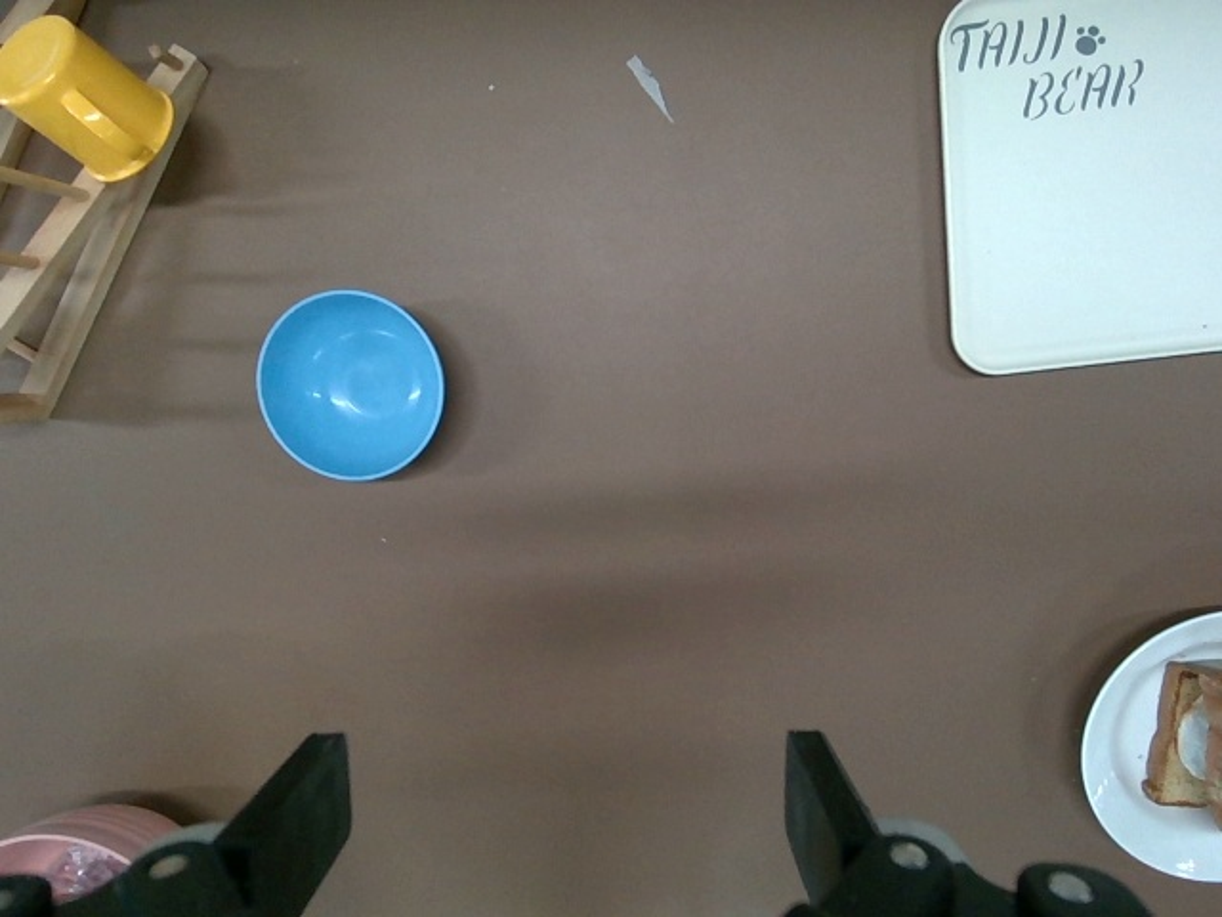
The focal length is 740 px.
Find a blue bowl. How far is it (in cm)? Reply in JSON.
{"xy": [350, 383], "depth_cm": 55.9}
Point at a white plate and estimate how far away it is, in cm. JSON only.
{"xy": [1173, 839], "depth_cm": 57.4}
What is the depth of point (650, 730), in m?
0.60
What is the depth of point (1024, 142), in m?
0.52
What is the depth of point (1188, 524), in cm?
55.8
